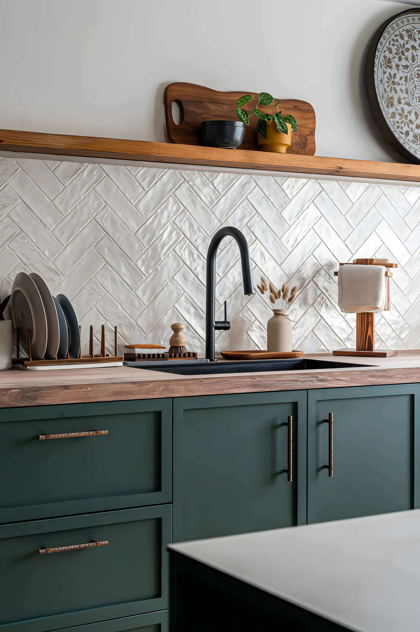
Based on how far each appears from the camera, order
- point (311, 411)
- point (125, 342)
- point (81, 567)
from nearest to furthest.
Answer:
point (81, 567)
point (311, 411)
point (125, 342)

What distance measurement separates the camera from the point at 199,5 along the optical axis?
99.1 inches

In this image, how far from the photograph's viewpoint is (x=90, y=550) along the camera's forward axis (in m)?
1.55

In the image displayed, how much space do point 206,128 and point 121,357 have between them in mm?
939

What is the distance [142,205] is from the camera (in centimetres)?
240

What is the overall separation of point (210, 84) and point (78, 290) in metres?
1.01

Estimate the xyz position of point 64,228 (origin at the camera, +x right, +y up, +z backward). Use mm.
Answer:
(-536, 322, -2277)

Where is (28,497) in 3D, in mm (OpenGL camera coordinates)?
(-437, -435, -1487)

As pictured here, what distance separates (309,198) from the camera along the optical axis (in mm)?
2711

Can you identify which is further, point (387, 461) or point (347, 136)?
point (347, 136)

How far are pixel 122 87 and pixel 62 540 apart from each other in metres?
1.67

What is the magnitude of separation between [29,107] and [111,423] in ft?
4.22

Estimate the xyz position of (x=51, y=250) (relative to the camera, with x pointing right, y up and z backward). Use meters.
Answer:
(-0.58, 0.24, -2.26)

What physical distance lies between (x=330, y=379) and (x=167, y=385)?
534 mm

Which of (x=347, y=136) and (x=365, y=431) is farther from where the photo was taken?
(x=347, y=136)

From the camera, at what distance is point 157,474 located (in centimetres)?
164

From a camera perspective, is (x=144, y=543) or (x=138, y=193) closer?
(x=144, y=543)

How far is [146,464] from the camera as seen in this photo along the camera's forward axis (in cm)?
162

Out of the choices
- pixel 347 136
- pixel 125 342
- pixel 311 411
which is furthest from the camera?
pixel 347 136

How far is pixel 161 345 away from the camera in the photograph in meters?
2.41

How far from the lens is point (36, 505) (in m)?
1.49

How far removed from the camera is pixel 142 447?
5.31 ft

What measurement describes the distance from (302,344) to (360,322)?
0.88 feet
